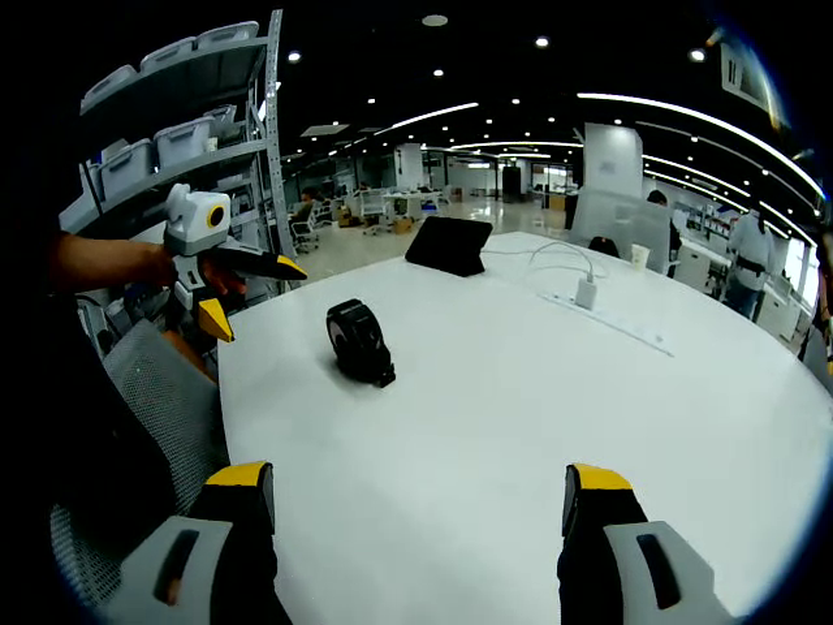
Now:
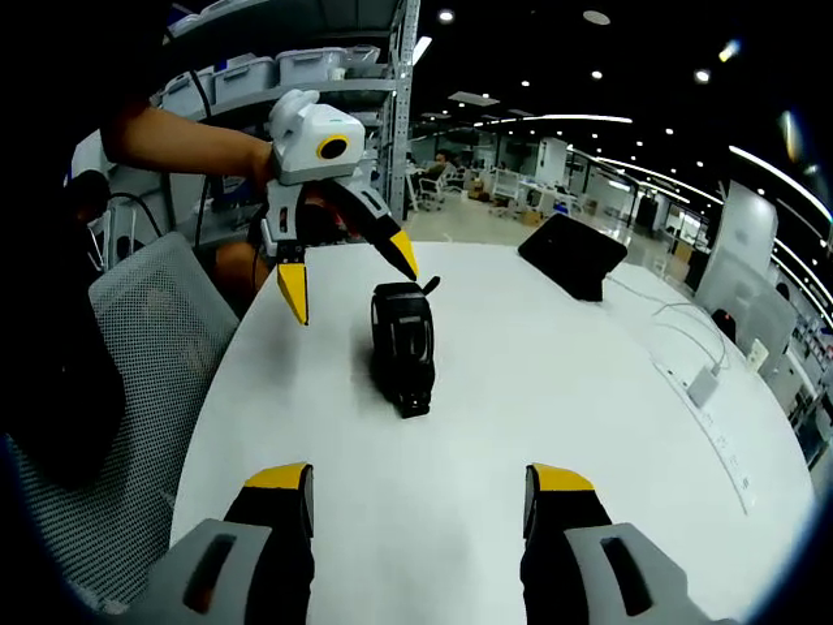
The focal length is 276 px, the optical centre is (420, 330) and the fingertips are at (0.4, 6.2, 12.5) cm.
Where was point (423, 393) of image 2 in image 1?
[387, 366]
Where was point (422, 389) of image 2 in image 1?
[386, 364]
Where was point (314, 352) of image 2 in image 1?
[292, 375]
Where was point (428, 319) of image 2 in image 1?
[373, 318]
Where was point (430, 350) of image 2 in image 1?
[380, 339]
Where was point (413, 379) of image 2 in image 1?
[378, 358]
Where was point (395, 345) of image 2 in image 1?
[360, 341]
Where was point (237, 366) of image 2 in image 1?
[235, 408]
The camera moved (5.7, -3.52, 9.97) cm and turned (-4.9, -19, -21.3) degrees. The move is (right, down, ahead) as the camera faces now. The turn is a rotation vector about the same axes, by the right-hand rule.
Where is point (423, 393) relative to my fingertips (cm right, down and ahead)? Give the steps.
Match in image 1: (387, 366)
Lens distortion: small
With the camera's turn undone = (387, 366) rotated by (4.9, 19, 21.3) degrees = (471, 345)
Parallax in x = 471 - 423 = 48 px
Pixels from centre = 471 - 420 = 51 px
Depth = (focal length * move right - pixels from centre * move ahead) / parallax = (276 * 5.7 - 51 * 9.97) / 48 = (1573.2 - 508.47) / 48 = 1064.73 / 48 = 22.2 cm
Right of the camera = (x - centre x) * depth / focal length = (423 - 420) * 22.2 / 276 = 0.2 cm
Down from the camera = (y - centre y) * depth / focal length = (393 - 330) * 22.2 / 276 = 5.1 cm
Offset = (right, down, depth) - fingertips = (0.2, 5.1, 22.2) - (0.4, 6.2, 12.5) = (-0.2, -1.1, 9.7) cm
Between the fingers? no
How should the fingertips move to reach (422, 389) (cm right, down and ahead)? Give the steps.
Match in image 1: (386, 364)
Lens distortion: small
With the camera's turn undone = (386, 364) rotated by (4.9, 19, 21.3) degrees = (471, 343)
Parallax in x = 471 - 422 = 49 px
Pixels from centre = 471 - 420 = 51 px
Depth = (focal length * move right - pixels from centre * move ahead) / parallax = (276 * 5.7 - 51 * 9.97) / 49 = (1573.2 - 508.47) / 49 = 1064.73 / 49 = 21.7 cm
Right of the camera = (x - centre x) * depth / focal length = (422 - 420) * 21.7 / 276 = 0.2 cm
Down from the camera = (y - centre y) * depth / focal length = (389 - 330) * 21.7 / 276 = 4.6 cm
Offset = (right, down, depth) - fingertips = (0.2, 4.6, 21.7) - (0.4, 6.2, 12.5) = (-0.2, -1.6, 9.2) cm
Between the fingers? no
